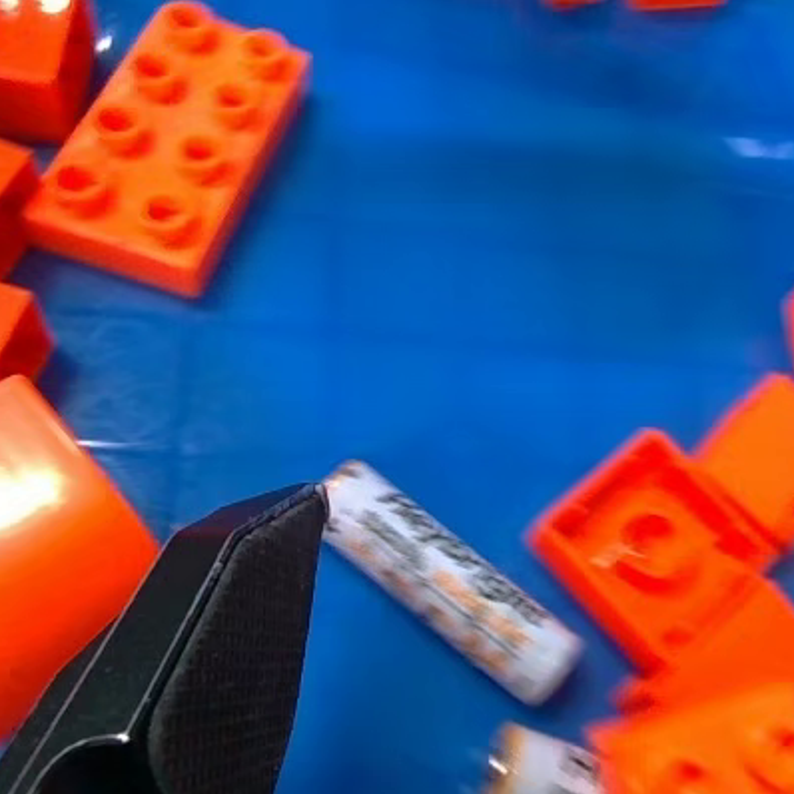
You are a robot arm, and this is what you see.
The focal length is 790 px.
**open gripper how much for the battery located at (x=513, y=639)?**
Approx. 1.3cm.

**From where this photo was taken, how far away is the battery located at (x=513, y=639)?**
Approx. 12.5cm.

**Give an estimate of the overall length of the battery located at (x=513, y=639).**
Approx. 5.0cm.

